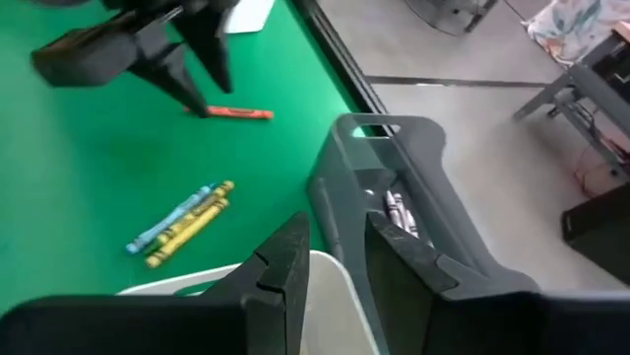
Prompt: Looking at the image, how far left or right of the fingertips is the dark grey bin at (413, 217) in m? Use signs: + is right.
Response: 0.098

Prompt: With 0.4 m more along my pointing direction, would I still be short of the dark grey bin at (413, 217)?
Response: no

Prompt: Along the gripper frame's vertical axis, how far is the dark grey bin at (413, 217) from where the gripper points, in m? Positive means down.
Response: 0.109

